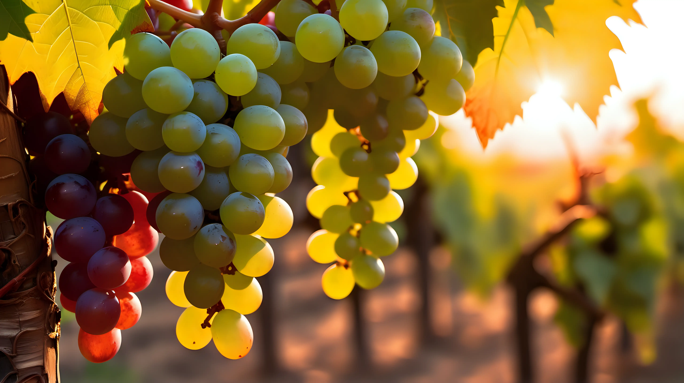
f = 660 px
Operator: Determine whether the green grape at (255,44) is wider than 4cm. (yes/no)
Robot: No.
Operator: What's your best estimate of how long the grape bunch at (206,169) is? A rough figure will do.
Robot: 14cm.
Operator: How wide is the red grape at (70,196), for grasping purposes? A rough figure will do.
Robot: 2cm.
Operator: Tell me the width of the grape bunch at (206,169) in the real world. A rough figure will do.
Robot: 9cm.
